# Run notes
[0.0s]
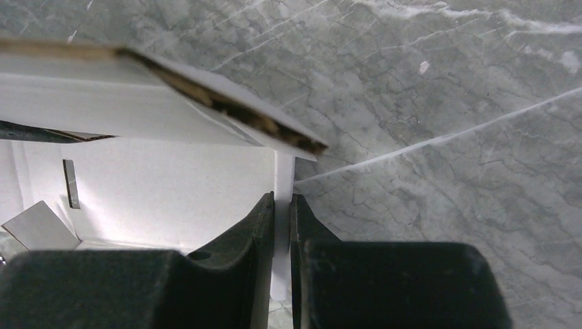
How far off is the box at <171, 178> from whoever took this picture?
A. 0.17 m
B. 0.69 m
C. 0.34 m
A

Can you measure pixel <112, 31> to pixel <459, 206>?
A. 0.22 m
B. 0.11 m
A

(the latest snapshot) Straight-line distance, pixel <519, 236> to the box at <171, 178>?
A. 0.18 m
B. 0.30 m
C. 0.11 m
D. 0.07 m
A

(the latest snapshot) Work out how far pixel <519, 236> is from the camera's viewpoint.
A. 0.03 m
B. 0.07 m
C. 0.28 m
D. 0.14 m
D

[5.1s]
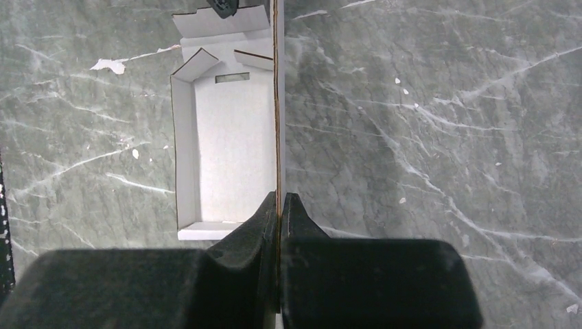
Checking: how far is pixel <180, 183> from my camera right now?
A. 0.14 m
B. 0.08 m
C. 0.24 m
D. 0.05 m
C

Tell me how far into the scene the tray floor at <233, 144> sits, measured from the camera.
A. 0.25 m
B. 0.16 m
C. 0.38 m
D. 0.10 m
A

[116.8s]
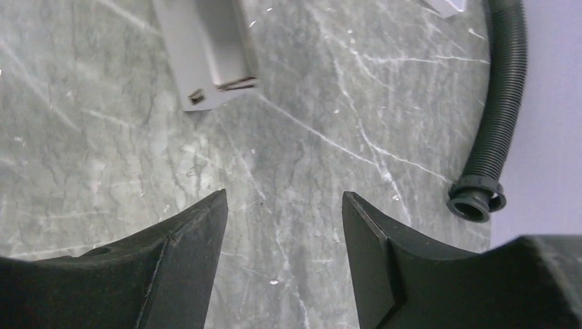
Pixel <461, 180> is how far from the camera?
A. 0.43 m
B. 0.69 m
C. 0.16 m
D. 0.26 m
A

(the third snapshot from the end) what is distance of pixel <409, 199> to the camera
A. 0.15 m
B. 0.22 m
A

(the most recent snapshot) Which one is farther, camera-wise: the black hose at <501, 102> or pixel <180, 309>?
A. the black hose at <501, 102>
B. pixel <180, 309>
A

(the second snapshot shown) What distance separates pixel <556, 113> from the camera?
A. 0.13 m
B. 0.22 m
B

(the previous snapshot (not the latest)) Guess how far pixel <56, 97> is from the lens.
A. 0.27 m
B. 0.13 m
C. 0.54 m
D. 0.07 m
A

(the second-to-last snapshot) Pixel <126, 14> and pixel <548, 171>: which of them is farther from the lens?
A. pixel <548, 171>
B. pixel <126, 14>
B

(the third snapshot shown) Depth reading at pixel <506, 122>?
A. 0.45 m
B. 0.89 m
A

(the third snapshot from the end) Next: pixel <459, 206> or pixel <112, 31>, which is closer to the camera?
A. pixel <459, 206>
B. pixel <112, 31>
A

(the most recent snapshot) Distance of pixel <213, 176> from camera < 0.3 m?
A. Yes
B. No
A

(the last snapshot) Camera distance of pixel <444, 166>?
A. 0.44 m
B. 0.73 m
A

